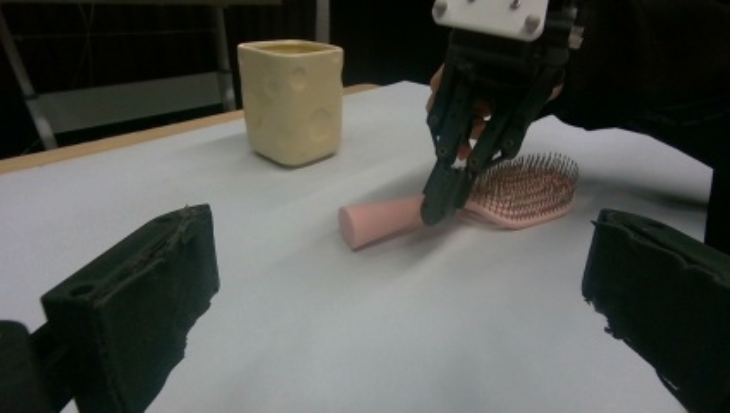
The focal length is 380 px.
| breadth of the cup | 98 mm |
